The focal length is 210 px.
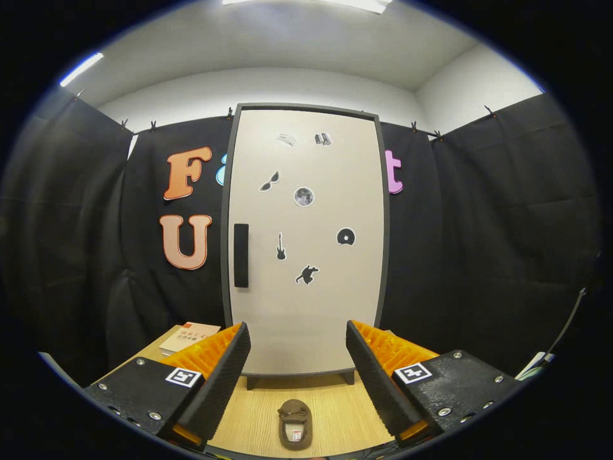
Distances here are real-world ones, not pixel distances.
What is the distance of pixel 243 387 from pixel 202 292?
57.7cm

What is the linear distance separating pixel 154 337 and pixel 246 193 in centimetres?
114.2

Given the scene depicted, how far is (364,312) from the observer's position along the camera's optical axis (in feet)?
1.480

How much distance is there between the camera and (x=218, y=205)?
2.936ft

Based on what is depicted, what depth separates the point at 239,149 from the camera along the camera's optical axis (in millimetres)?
437

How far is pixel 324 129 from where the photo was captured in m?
0.460

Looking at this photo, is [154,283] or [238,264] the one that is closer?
[238,264]

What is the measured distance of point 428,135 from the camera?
107.5 centimetres

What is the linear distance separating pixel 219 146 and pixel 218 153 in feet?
0.144

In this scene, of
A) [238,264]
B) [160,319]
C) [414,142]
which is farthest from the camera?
[414,142]

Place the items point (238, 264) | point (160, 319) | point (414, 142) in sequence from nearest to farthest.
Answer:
point (238, 264) < point (160, 319) < point (414, 142)

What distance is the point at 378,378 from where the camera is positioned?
0.239 feet

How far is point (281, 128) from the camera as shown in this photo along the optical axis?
1.475 feet

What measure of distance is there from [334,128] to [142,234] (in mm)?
1061

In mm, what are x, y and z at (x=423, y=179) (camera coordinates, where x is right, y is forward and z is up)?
(696, 1071, 345)

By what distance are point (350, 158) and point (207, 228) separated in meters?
0.728

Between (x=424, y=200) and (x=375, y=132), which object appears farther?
(x=424, y=200)

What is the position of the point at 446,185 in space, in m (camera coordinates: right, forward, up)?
(0.863, 1.052, 0.320)

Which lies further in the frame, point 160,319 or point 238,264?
point 160,319

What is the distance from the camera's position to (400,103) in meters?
1.202

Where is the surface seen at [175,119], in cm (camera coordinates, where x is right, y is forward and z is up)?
(-79.4, 93.4, 80.2)

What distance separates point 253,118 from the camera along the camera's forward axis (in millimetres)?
444

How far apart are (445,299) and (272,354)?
1.103 m
